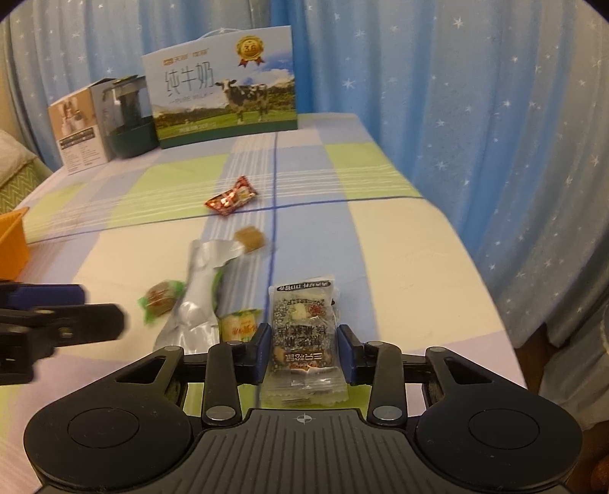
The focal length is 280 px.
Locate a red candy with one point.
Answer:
[229, 197]

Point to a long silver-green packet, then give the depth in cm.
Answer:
[200, 295], 18.4 cm

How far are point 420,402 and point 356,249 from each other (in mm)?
142

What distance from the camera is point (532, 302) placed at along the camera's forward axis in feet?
2.505

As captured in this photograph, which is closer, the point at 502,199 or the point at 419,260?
the point at 419,260

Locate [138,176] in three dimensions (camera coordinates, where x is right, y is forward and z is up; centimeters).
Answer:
(-27.0, 39.4, 14.1)

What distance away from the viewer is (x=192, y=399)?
0.141 metres

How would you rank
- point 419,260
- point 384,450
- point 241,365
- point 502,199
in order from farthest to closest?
1. point 502,199
2. point 419,260
3. point 241,365
4. point 384,450

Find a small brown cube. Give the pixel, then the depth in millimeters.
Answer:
(249, 238), 243 millimeters

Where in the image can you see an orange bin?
(11, 243)

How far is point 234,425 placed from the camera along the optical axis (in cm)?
5.4

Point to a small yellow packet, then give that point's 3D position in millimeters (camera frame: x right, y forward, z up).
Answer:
[239,325], at (-42, 178, -41)

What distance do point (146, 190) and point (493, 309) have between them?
0.427m

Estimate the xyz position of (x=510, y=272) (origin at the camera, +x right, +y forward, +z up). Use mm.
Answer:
(732, 814, -34)

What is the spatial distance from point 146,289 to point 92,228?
0.574ft

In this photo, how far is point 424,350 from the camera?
16.6 centimetres

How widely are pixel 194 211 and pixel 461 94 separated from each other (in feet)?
2.031

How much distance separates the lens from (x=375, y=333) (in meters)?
0.180

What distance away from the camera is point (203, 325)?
17.1 cm

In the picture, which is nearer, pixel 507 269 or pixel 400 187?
pixel 400 187

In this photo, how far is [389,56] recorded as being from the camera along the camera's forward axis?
492 mm

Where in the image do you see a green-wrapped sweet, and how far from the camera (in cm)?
(160,298), 19.6 cm

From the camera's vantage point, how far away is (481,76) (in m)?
0.447
